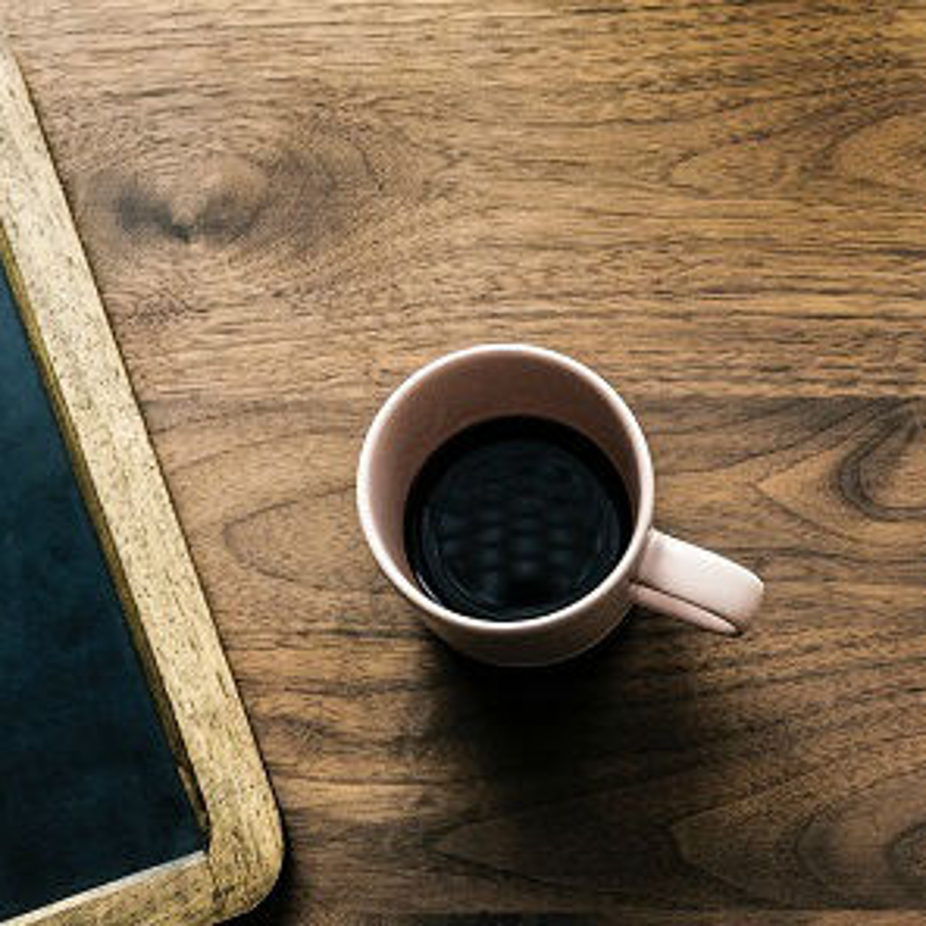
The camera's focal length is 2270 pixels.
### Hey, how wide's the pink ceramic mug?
It's about 8.1 cm across.

